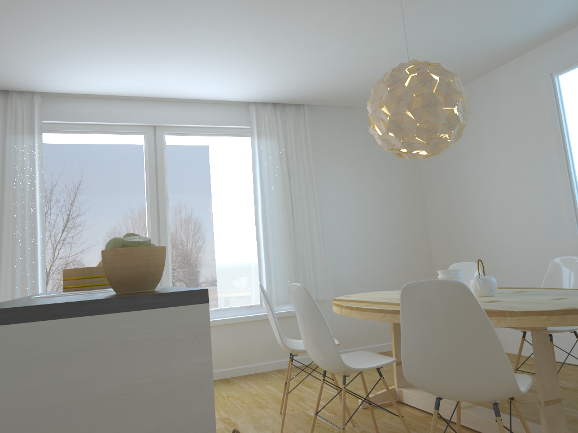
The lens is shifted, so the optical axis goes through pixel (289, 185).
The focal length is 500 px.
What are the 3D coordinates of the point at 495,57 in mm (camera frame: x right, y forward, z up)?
(1885, 4552, 1161)

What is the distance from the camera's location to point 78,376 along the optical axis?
124 centimetres

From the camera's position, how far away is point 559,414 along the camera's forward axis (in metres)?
2.37

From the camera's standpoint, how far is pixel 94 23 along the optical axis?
132 inches

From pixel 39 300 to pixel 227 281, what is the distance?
345 cm

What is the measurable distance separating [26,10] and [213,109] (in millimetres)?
2200

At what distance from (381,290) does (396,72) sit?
10.0 feet

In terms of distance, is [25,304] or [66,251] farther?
[66,251]

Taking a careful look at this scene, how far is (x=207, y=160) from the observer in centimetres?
511

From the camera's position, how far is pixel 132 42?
12.0 feet

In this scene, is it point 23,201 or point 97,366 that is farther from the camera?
point 23,201

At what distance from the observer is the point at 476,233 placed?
5124 millimetres

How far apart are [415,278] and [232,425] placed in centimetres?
305

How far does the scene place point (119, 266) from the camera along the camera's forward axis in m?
1.55

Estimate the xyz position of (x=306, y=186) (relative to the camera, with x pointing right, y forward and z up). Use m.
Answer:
(0.18, 5.30, -0.02)

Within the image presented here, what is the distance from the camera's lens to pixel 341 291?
5.29m

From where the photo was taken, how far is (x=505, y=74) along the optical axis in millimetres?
4735

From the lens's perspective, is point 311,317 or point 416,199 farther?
point 416,199

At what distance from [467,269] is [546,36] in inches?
80.9

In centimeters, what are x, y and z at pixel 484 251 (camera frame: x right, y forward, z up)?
(197, 503, -67)

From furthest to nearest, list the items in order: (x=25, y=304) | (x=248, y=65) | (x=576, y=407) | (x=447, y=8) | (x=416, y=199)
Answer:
1. (x=416, y=199)
2. (x=248, y=65)
3. (x=447, y=8)
4. (x=576, y=407)
5. (x=25, y=304)

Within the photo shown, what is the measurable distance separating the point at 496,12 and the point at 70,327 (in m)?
3.58

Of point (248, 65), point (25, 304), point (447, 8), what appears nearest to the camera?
point (25, 304)
